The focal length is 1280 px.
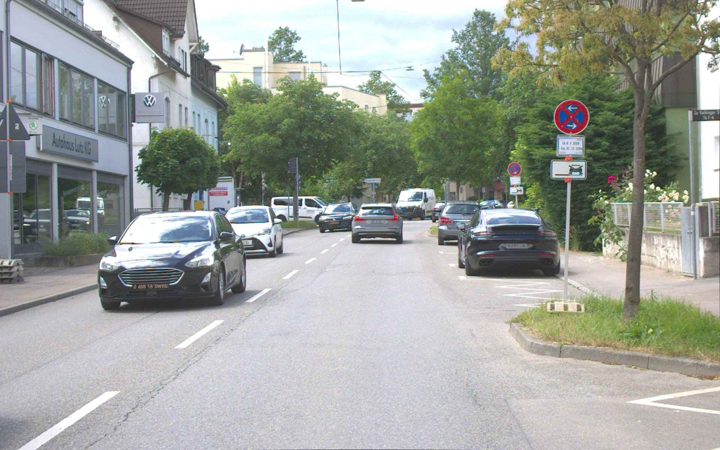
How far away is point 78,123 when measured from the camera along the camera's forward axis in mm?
41615

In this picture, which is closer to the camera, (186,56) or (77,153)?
(77,153)

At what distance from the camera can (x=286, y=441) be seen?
801cm

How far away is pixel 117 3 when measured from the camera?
192 feet

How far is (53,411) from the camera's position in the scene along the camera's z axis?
9009 mm

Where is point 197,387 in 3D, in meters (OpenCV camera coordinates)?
(-1.29, 1.34, 10.36)

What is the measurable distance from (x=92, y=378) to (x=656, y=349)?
5075 mm

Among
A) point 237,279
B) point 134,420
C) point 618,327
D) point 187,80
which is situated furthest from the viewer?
point 187,80

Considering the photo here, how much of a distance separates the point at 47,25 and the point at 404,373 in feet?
97.6

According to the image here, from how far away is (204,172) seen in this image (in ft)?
148

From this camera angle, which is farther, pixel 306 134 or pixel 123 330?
pixel 306 134

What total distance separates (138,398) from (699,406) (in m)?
4.17

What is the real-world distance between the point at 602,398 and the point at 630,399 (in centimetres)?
22

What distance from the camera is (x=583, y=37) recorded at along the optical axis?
12.4 meters

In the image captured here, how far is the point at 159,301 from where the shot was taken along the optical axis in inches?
770

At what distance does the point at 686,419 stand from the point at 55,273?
19013 mm

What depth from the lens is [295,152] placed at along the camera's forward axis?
78.3m

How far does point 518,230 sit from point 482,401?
16.7m

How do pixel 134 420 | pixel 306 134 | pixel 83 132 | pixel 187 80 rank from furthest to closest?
1. pixel 306 134
2. pixel 187 80
3. pixel 83 132
4. pixel 134 420

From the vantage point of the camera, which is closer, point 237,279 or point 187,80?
point 237,279

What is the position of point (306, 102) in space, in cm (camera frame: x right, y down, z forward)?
(-316, -719, 7906)

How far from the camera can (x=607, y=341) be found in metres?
12.2

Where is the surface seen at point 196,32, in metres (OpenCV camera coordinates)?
(-8.29, -9.62, 66.22)
